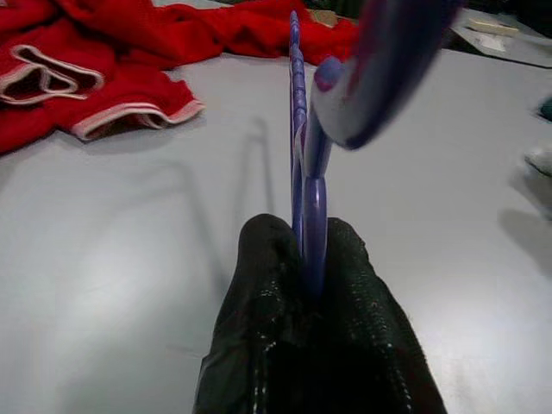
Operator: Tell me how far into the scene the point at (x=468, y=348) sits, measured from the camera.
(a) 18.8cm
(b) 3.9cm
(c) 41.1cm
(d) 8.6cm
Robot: a
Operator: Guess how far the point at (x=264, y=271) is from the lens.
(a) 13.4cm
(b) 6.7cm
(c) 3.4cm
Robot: b
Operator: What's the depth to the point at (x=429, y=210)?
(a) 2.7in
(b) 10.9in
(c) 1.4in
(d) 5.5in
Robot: b
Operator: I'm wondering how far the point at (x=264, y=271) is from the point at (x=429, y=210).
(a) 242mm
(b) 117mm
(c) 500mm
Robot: a
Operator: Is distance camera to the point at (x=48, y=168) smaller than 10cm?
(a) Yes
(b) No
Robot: b
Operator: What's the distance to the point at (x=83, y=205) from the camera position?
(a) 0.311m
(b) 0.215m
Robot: b
